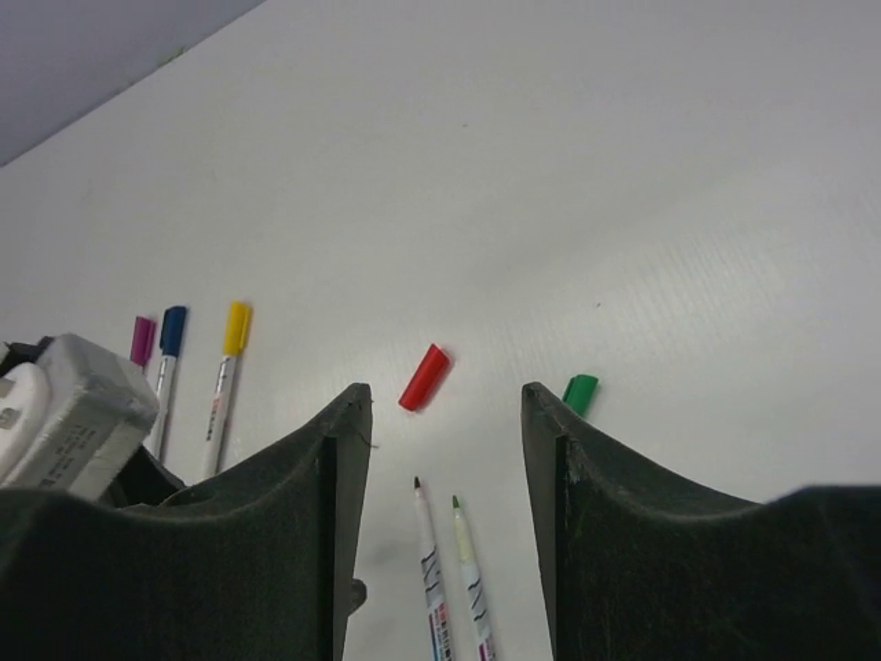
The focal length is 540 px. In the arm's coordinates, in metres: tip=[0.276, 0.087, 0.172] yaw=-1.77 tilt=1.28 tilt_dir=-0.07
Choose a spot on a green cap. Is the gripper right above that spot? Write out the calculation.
Green cap: at (582, 384)
Spot straight below the gripper: (571, 463)
Error right in the picture ~ 0.012 m
Error up in the picture ~ 0.038 m
Picture right, in the arm's axes = (cos(yaw), sin(yaw)) = (cos(-1.77), sin(-1.77)) = (-0.198, -0.980)
Picture up, in the arm's axes = (-sin(yaw), cos(yaw)) = (0.980, -0.198)
Move = error right * picture right + error up * picture up = 0.012 * (-0.198, -0.980) + 0.038 * (0.980, -0.198) = (0.035, -0.019) m
Goal = tip + move = (0.276, 0.087) + (0.035, -0.019) = (0.311, 0.068) m
Length of the move = sqrt(0.035**2 + (-0.019)**2) = 0.040 m
Lined up (within 0.02 m)? 0.040 >= 0.02, so no
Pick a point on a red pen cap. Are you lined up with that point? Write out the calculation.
Red pen cap: at (432, 368)
Spot straight below the gripper: (571, 463)
Error right in the picture ~ -0.075 m
Error up in the picture ~ 0.058 m
Picture right, in the arm's axes = (cos(yaw), sin(yaw)) = (cos(-1.77), sin(-1.77)) = (-0.198, -0.980)
Picture up, in the arm's axes = (-sin(yaw), cos(yaw)) = (0.980, -0.198)
Move = error right * picture right + error up * picture up = -0.075 * (-0.198, -0.980) + 0.058 * (0.980, -0.198) = (0.072, 0.062) m
Goal = tip + move = (0.276, 0.087) + (0.072, 0.062) = (0.348, 0.149) m
Length of the move = sqrt(0.072**2 + 0.062**2) = 0.095 m
Lined up (within 0.02 m)? 0.095 >= 0.02, so no
